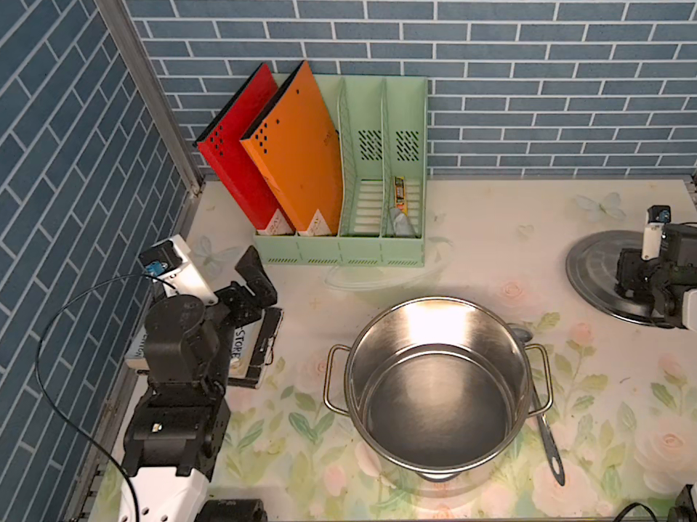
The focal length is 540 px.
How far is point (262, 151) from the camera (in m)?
0.879
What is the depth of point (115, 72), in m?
0.970
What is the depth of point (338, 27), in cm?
98.1
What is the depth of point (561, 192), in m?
1.221
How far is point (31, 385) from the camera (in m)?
0.747
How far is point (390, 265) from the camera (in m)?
1.061
